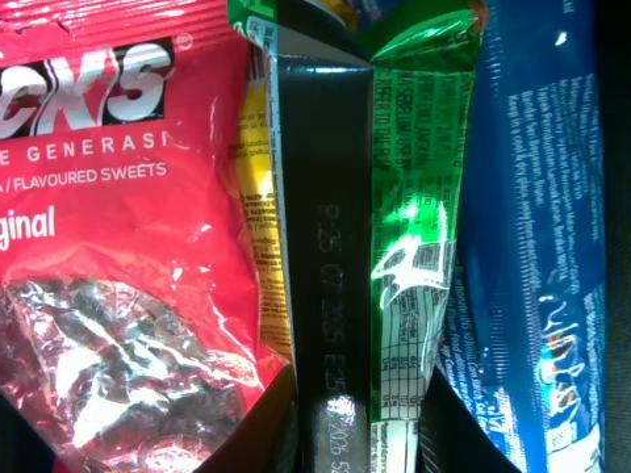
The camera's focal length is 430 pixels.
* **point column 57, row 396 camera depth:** 5 inches.
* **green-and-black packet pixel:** column 384, row 250
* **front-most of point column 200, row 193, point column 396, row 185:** Point column 396, row 185.
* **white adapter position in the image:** Not in view.
